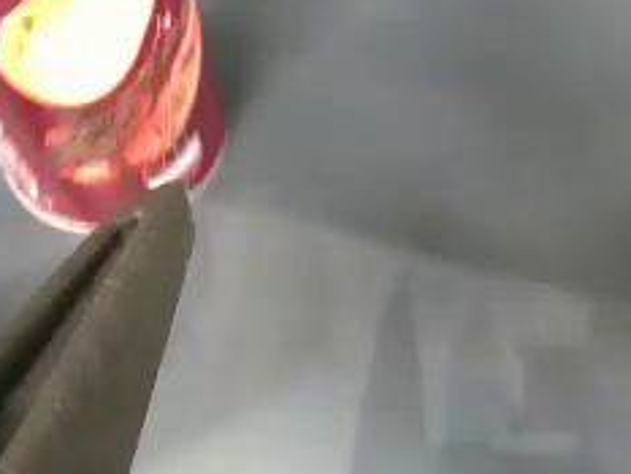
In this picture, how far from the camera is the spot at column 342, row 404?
approx. 24.6 centimeters
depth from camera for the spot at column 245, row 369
approx. 25.3 centimeters
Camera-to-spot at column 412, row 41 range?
approx. 31.0 centimeters
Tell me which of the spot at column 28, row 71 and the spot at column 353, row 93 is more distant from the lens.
the spot at column 353, row 93
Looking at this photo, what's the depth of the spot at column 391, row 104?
approx. 29.8 centimeters
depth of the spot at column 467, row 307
approx. 25.9 centimeters
